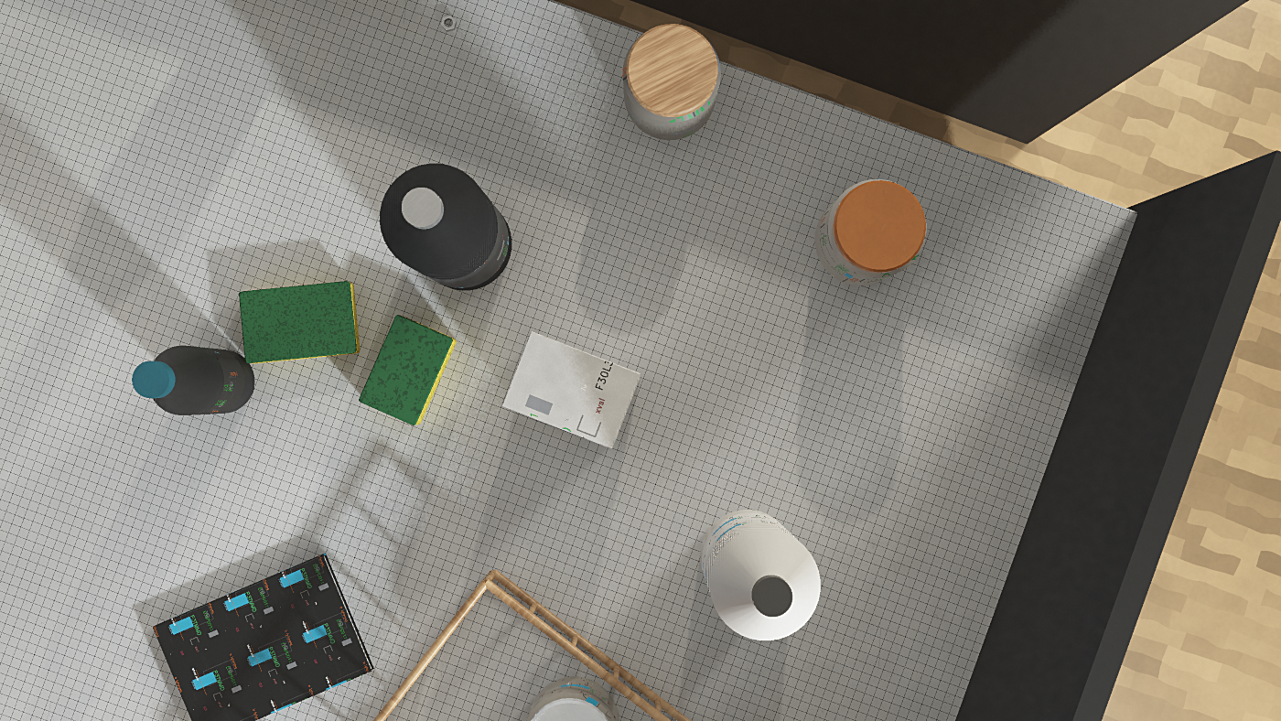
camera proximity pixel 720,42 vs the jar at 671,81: the jar at 671,81
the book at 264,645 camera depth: 1.6 metres
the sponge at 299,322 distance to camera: 1.5 metres
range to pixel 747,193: 1.6 metres
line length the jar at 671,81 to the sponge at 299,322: 0.4 metres
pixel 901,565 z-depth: 1.6 metres
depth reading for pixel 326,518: 1.6 metres
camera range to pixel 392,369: 1.5 metres
